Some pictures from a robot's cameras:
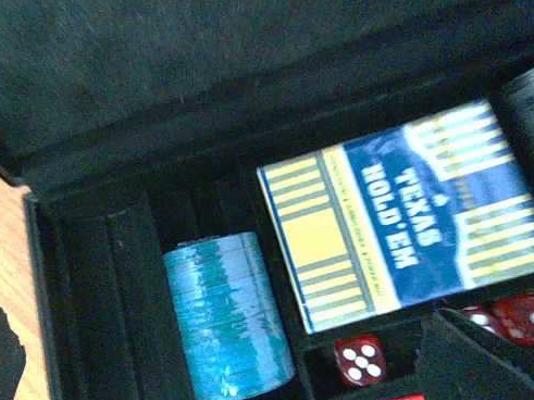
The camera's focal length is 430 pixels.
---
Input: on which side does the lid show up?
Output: left
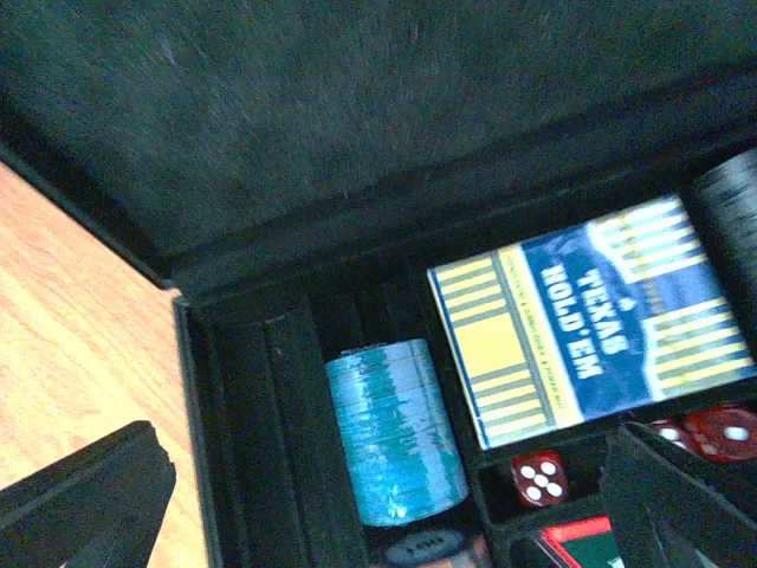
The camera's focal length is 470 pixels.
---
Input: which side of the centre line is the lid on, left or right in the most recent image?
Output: left
